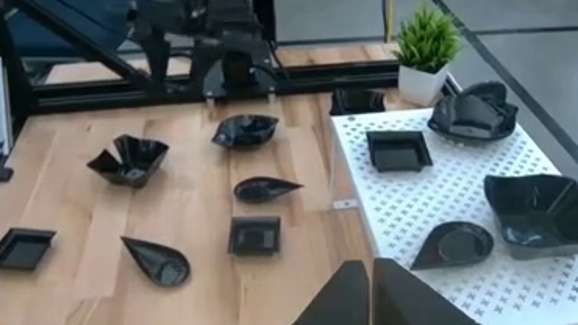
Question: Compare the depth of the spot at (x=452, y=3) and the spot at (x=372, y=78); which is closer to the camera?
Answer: The spot at (x=372, y=78)

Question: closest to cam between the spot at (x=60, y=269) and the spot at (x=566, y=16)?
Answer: The spot at (x=60, y=269)

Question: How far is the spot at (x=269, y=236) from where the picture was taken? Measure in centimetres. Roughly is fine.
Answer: Approx. 63 cm

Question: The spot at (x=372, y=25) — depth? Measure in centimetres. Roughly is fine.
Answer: Approx. 312 cm

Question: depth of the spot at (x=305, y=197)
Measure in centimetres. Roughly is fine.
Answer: Approx. 70 cm

